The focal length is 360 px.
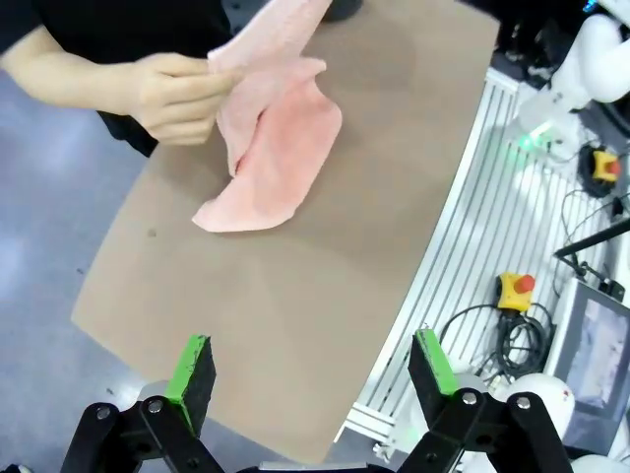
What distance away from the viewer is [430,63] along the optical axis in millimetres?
753

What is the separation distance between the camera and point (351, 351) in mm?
623

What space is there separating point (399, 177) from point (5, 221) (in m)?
2.327

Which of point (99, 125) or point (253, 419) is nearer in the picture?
point (253, 419)

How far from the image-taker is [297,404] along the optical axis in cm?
60.4

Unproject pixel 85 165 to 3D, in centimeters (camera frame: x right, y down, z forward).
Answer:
(-129.1, -43.7, 170.6)

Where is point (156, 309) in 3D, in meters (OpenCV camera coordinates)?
(-0.307, 0.131, 0.643)

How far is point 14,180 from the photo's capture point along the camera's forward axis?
1710 millimetres

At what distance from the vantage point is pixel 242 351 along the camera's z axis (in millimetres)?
626

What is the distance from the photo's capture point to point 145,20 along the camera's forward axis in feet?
1.706

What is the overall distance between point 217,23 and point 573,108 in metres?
0.896

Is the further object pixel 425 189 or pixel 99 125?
pixel 99 125

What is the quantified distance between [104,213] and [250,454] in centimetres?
138.7

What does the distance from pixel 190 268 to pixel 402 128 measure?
0.516 meters

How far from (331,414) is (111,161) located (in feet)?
5.746

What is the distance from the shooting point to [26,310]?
153.5 centimetres

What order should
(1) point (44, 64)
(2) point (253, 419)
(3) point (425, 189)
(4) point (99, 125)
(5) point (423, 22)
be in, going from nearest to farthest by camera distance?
(1) point (44, 64) → (2) point (253, 419) → (3) point (425, 189) → (5) point (423, 22) → (4) point (99, 125)

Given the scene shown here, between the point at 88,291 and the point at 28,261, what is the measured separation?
1500 mm

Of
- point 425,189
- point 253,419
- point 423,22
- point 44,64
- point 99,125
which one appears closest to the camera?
point 44,64

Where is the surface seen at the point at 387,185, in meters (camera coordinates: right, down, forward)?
(0.145, -0.111, 0.688)

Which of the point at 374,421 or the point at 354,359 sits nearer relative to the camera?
the point at 354,359

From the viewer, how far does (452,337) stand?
2.487 feet

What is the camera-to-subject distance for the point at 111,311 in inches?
25.33
